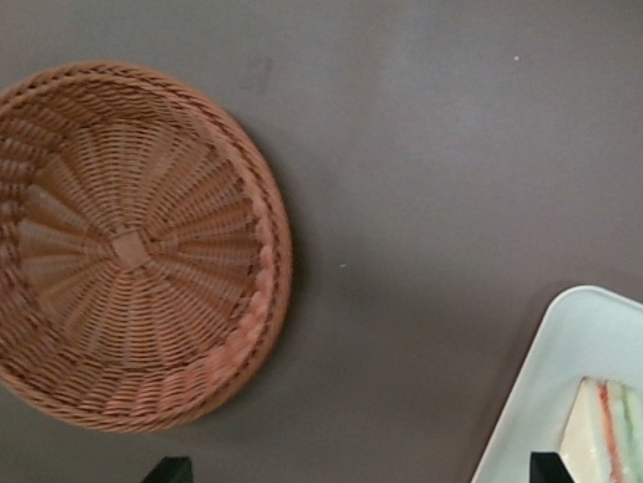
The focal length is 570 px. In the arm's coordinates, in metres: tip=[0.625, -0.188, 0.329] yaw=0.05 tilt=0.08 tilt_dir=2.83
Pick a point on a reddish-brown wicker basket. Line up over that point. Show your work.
Reddish-brown wicker basket: at (112, 236)
Where the gripper would land: (413, 261)
Gap right in the picture ~ -0.258 m
Gap up in the picture ~ 0.025 m
Picture right, in the arm's axes = (cos(yaw), sin(yaw)) = (cos(0.05), sin(0.05)) = (0.999, 0.050)
Picture up, in the arm's axes = (-sin(yaw), cos(yaw)) = (-0.050, 0.999)
Move = gap right * picture right + gap up * picture up = -0.258 * (0.999, 0.050) + 0.025 * (-0.050, 0.999) = (-0.259, 0.012) m
Goal = tip + move = (0.625, -0.188) + (-0.259, 0.012) = (0.366, -0.176) m
Length of the move = sqrt((-0.259)**2 + 0.012**2) = 0.259 m
Lined up to begin with (within 0.02 m)? 0.259 >= 0.02, so no
